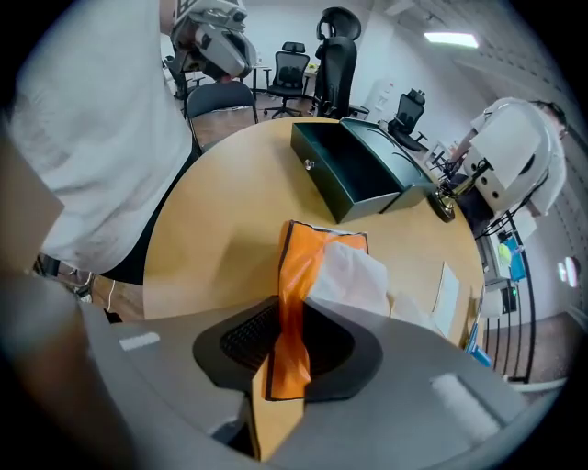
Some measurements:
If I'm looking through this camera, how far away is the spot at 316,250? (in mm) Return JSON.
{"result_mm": 127}

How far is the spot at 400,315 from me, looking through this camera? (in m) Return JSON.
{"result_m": 0.179}

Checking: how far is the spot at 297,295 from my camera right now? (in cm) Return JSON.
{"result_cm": 10.8}

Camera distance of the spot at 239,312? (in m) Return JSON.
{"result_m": 0.080}

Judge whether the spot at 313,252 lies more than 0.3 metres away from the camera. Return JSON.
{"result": false}

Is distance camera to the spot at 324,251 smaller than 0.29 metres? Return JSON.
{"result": true}

